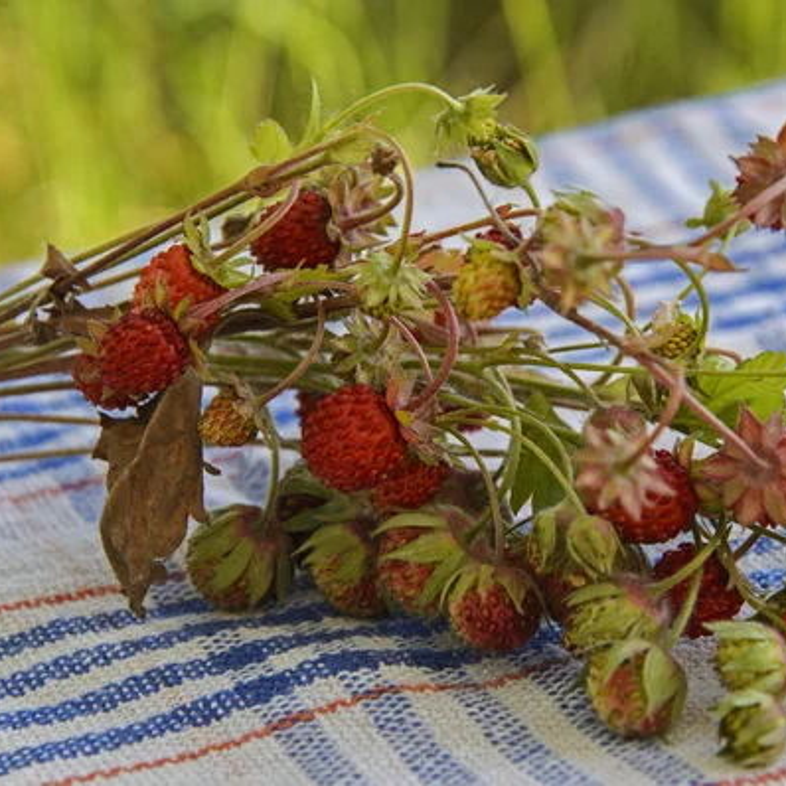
<question>I need the length of the withered leaf near column 151, row 488.</question>
<answer>3.1 cm.</answer>
<question>Would the red strawberry near column 352, row 439 make it through a 2.9 cm-wide passage?</question>
<answer>Yes.</answer>
<question>Estimate the distance between the camera and the cluster of berries.</question>
<answer>32.2 cm.</answer>
<question>width check, the withered leaf near column 151, row 488 vs 3.3 cm: is it wider</question>
<answer>No.</answer>
<question>How much is the width of the wild strawberry near column 569, row 553?</question>
<answer>1.0 cm.</answer>
